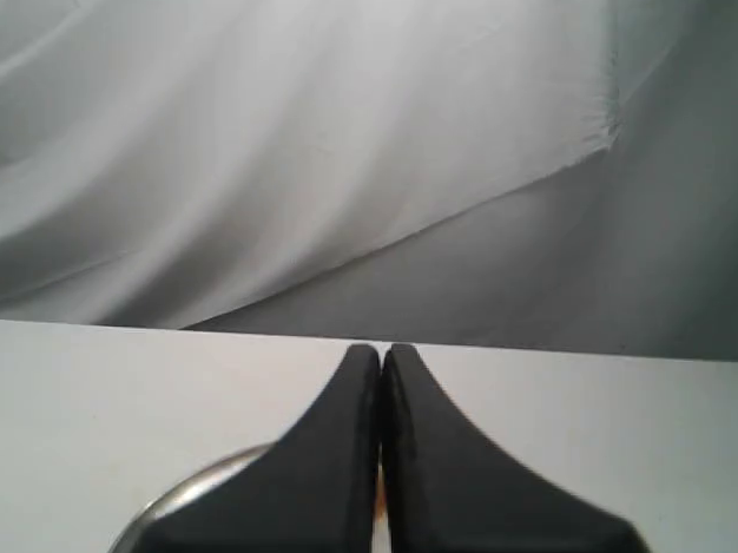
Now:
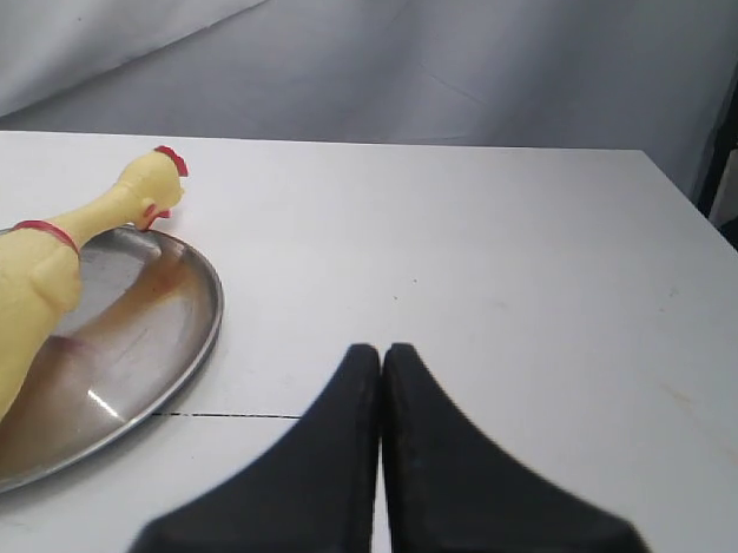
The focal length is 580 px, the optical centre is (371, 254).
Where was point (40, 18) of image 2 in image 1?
[287, 231]
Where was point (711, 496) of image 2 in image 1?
out of view
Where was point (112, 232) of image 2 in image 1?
hidden
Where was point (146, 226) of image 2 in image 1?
hidden
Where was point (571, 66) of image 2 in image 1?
out of view
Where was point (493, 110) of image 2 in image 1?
[701, 302]
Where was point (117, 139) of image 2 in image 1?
[343, 342]
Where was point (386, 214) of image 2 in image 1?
[594, 444]
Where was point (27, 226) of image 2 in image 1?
hidden
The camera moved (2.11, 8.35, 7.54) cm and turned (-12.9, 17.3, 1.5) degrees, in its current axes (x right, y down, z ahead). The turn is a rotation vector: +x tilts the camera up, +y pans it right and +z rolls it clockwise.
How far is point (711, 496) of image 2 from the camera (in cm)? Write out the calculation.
Match in image 1: out of view, so can't triangulate
Estimated depth ≈ 31.2 cm
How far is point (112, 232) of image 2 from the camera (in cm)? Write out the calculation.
Match in image 1: hidden, so can't triangulate
Estimated depth ≈ 48.9 cm
